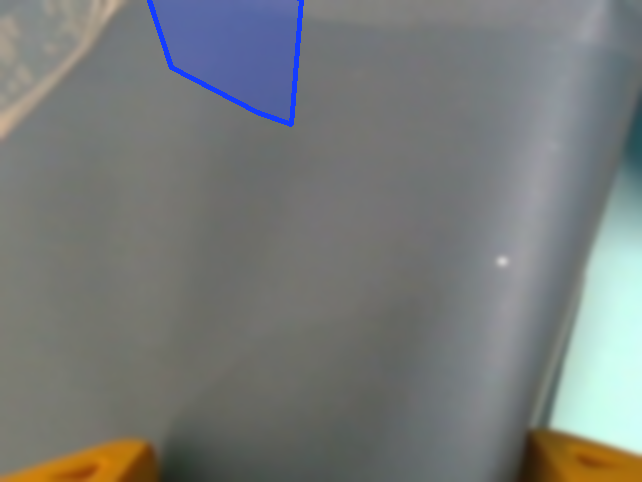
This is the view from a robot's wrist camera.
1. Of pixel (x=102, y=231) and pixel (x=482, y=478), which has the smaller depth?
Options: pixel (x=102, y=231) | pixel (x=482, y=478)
pixel (x=482, y=478)
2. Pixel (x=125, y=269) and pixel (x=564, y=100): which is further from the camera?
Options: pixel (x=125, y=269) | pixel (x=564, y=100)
pixel (x=125, y=269)
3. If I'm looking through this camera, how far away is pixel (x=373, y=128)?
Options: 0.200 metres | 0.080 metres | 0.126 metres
0.080 metres
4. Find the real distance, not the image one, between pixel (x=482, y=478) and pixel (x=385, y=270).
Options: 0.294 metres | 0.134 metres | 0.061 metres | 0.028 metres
0.028 metres
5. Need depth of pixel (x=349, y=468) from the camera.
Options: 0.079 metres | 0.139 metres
0.079 metres
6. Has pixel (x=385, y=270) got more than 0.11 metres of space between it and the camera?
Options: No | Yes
No
